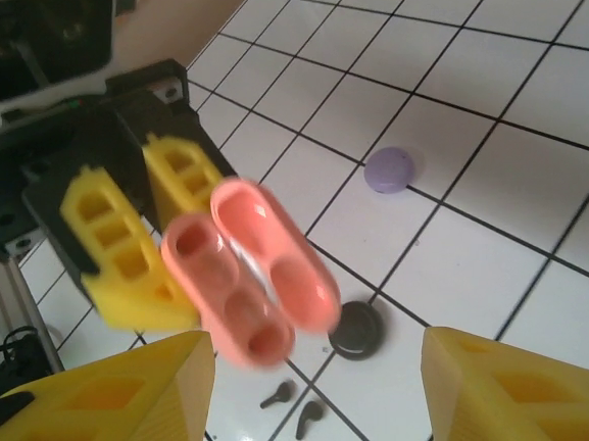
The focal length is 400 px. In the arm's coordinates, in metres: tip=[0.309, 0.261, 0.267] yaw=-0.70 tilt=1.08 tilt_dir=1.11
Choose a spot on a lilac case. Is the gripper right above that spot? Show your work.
Lilac case: pixel (391, 170)
Spot straight below the gripper: (460, 421)
Gap right in the image ≈ -0.019 m
Gap up in the image ≈ 0.213 m
Image right, in the arm's axes = (cos(yaw), sin(yaw)) = (cos(-0.70), sin(-0.70)) = (0.765, -0.644)
Image up, in the arm's axes = (-sin(yaw), cos(yaw)) = (0.644, 0.765)
Move = gap right × image right + gap up × image up = -0.019 × (0.765, -0.644) + 0.213 × (0.644, 0.765) = (0.123, 0.175) m
New position = tip + move = (0.309, 0.261) + (0.123, 0.175) = (0.432, 0.436) m
Length of the move = √(0.123² + 0.175²) = 0.214 m
Lined up (within 0.02 m)? 0.214 ≥ 0.02, so no
